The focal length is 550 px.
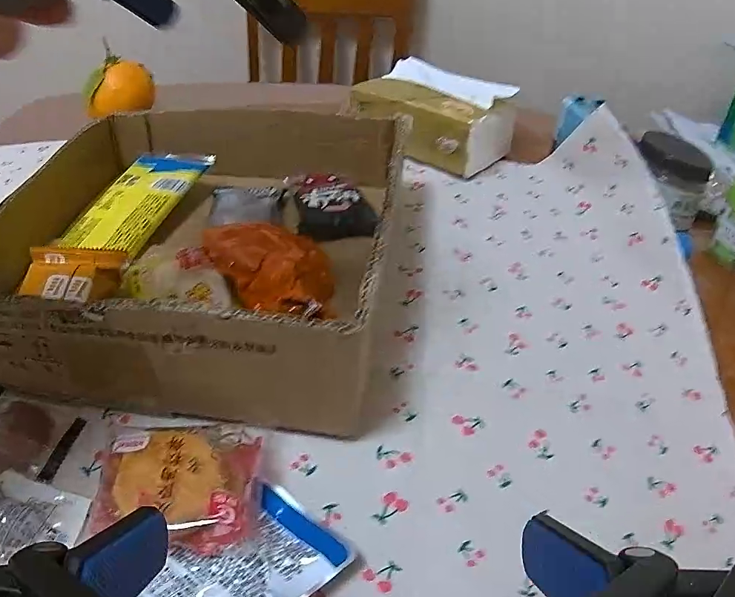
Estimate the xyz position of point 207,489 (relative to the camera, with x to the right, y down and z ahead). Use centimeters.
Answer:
(-6.8, 8.0, 21.8)

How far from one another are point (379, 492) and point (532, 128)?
49.0cm

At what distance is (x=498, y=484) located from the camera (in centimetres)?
25.4

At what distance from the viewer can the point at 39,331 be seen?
9.29 inches

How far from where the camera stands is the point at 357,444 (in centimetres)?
26.8

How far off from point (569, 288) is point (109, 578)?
35.4 centimetres

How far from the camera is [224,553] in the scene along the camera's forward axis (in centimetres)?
20.7

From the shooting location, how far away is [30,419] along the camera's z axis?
261mm

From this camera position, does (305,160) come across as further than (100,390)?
Yes

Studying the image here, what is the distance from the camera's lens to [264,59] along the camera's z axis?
47.38 inches

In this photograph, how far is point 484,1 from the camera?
1117mm

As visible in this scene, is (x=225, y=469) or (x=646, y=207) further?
(x=646, y=207)

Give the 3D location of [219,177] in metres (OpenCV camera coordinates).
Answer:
(-0.122, -0.104, 0.447)

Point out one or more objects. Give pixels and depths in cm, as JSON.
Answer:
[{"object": "cardboard box", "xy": [159, 354], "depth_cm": 23.9}, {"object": "orange cake packet", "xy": [177, 473], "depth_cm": 22.4}]

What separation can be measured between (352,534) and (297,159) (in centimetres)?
30.4

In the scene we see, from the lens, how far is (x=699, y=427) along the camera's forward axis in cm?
28.6

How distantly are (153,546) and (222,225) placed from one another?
27.4cm

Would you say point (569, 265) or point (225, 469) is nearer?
point (225, 469)
